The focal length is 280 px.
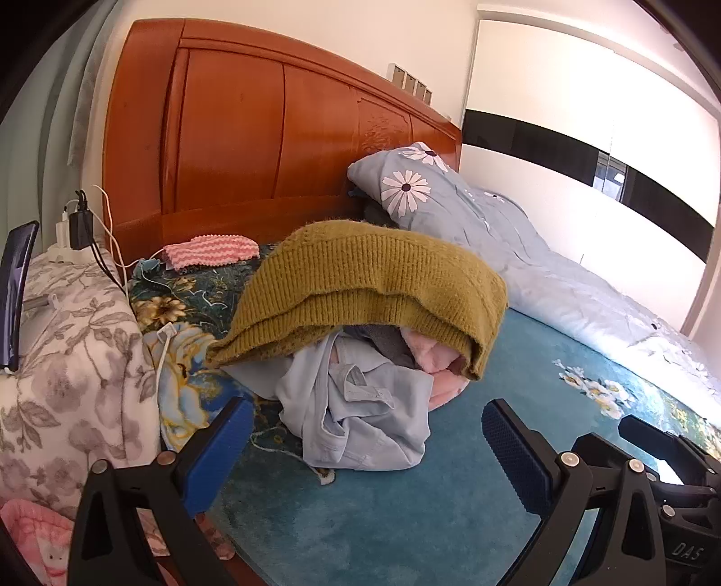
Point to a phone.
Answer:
(15,293)

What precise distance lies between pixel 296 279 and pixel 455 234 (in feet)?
1.889

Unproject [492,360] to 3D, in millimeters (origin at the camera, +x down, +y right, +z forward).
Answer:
(74, 213, 423)

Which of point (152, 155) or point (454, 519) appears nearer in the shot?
point (454, 519)

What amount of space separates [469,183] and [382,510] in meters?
2.034

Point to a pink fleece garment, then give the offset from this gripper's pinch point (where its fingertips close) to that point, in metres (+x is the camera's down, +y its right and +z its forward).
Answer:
[436,361], offset (0.015, 0.080, 0.167)

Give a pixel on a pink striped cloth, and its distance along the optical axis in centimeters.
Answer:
(207,253), 49.3 centimeters

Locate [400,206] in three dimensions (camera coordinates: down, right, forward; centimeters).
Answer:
(-29.0, 9.4, 69.0)

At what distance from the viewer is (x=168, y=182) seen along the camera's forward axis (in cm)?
41.1

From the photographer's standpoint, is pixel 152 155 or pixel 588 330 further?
pixel 588 330

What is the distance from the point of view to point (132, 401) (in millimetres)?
199

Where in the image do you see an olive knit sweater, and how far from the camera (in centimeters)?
(361, 280), 24.6 centimeters

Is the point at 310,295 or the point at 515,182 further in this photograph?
the point at 515,182

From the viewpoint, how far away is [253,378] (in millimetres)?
284

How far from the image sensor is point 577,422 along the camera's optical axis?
0.311m

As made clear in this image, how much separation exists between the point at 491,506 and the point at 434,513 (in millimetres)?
64

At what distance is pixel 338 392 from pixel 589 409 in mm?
427

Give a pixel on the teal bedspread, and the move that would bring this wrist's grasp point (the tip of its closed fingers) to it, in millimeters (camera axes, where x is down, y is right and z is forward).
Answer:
(406, 518), offset (139, 36, 61)

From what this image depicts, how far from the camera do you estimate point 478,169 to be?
1648mm

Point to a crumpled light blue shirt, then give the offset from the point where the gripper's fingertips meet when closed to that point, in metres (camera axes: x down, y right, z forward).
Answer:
[361, 415], offset (0.056, -0.003, 0.112)

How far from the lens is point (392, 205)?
2.293 ft

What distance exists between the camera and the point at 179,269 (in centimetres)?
45.5

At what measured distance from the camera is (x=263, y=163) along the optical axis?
22.38 inches
